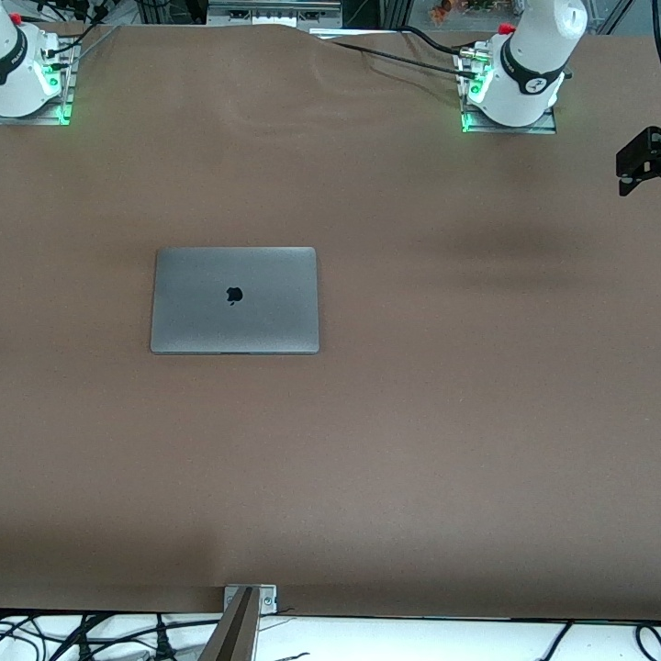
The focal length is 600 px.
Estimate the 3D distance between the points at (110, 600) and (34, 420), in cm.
33.1
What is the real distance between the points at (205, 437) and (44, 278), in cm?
43.7
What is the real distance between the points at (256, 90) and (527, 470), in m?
0.911
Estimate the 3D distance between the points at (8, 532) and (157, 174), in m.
0.718
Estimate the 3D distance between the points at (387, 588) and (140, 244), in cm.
75.7
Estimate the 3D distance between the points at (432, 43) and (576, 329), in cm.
69.0
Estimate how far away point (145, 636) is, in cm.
94.9
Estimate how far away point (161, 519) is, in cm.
99.9
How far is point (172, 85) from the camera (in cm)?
127.4
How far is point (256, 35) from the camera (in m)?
1.307
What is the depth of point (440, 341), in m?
1.100
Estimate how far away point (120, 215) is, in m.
1.181
